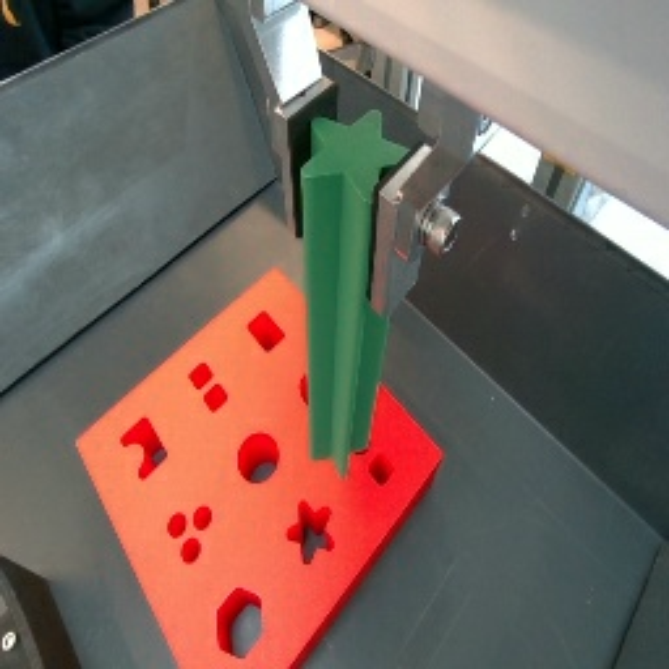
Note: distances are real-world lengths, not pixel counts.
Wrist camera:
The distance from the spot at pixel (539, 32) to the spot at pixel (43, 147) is 54 cm.
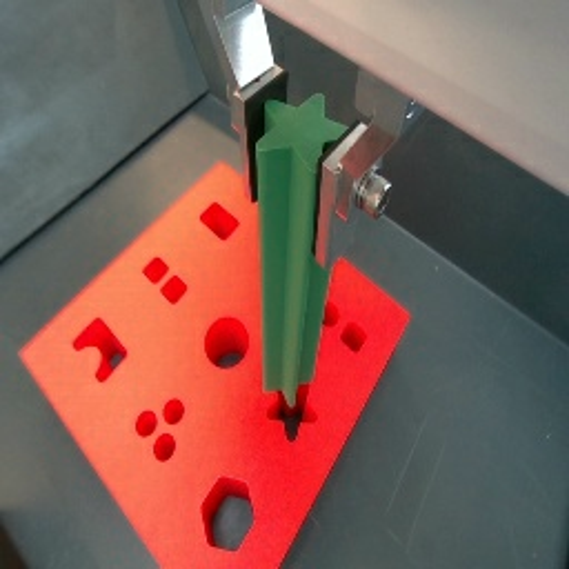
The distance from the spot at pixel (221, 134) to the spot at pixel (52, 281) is 25 cm.
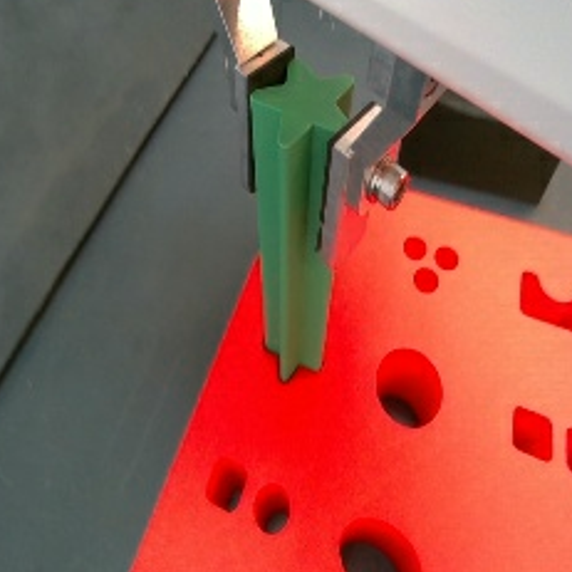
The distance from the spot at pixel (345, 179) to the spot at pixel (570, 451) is 19 cm.
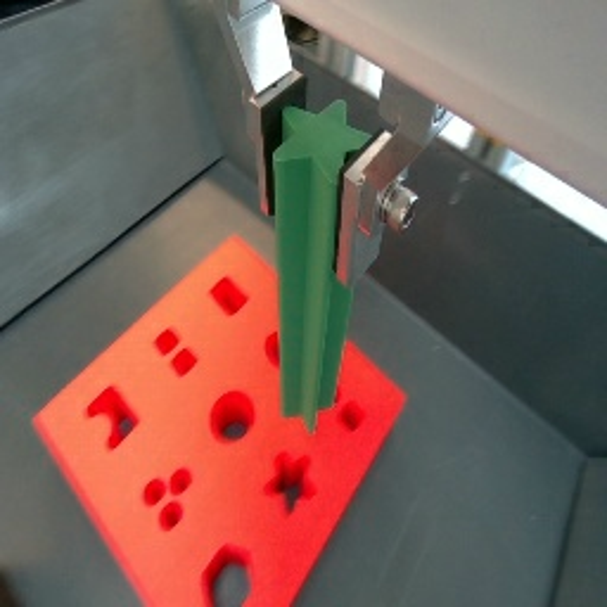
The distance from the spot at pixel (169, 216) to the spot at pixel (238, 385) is 25 cm.
